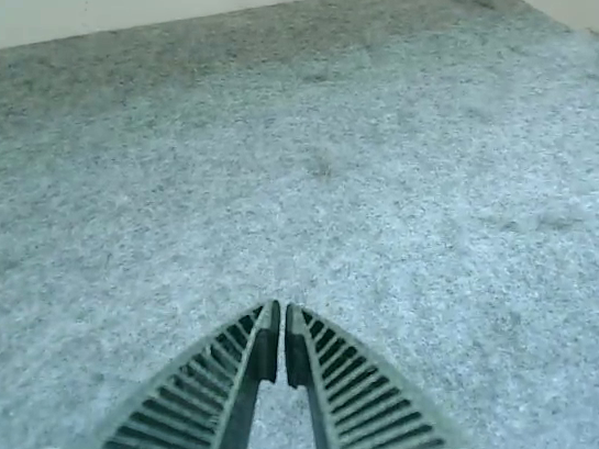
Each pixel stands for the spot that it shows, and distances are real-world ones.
**Question:** What distance is there between point column 440, row 175 and point column 115, row 116?
**Answer:** 20.8 cm

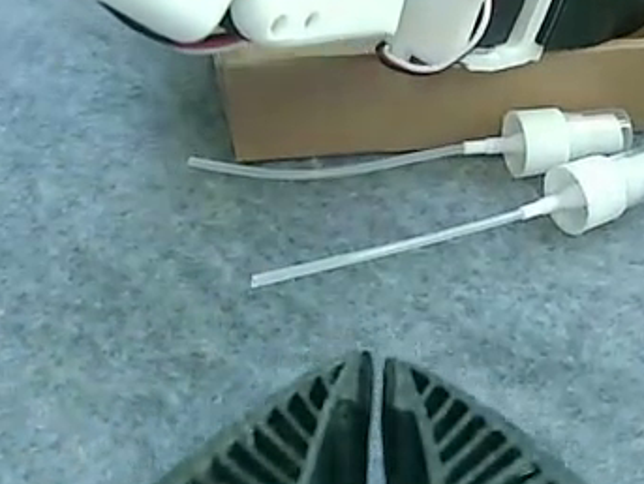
**Question:** What distance is there between point column 91, row 357 and point column 335, row 34?
**Answer:** 11.0 cm

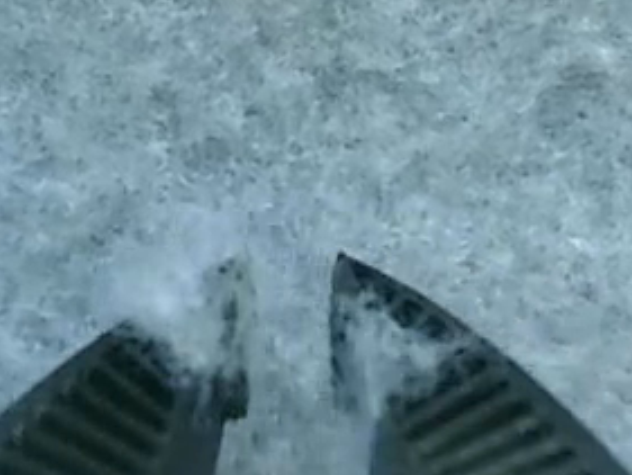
**Question:** What distance is there between point column 302, row 399 and point column 482, row 223?
**Answer:** 3.3 cm

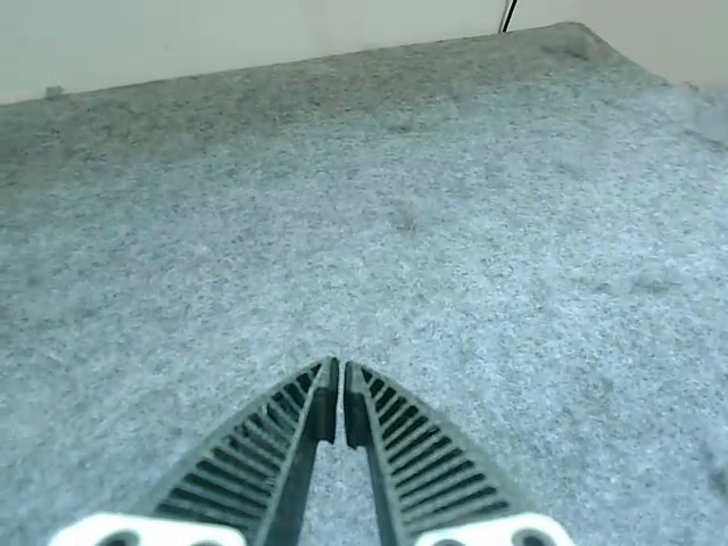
**Question:** What distance is there between point column 692, row 242 and point column 403, row 241?
**Answer:** 16.3 cm

